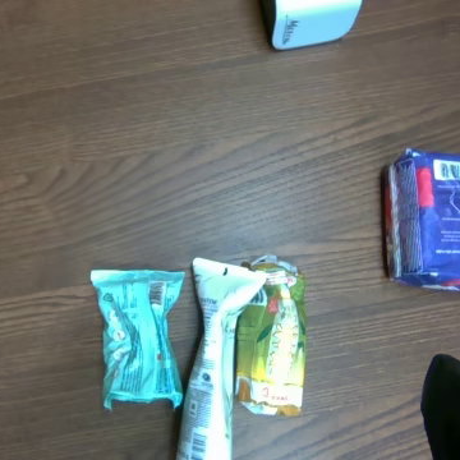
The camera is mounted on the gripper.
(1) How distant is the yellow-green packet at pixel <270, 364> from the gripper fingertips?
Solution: 282 mm
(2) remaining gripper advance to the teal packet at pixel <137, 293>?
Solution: 246 mm
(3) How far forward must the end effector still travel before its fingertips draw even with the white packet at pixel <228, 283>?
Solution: 237 mm
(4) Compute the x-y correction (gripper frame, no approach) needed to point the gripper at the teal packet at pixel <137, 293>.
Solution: left 55 mm / down 146 mm
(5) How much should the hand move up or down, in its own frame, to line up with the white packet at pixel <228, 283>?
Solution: down 129 mm
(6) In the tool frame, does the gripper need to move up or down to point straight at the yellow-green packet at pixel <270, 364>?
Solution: down
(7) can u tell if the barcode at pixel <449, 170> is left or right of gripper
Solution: right
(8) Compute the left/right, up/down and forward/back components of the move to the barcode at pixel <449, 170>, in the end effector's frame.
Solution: right 230 mm / down 43 mm / forward 292 mm
